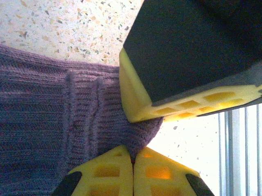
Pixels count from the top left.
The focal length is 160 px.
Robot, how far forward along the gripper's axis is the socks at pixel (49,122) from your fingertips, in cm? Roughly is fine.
1
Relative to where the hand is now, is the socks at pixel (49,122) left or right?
left
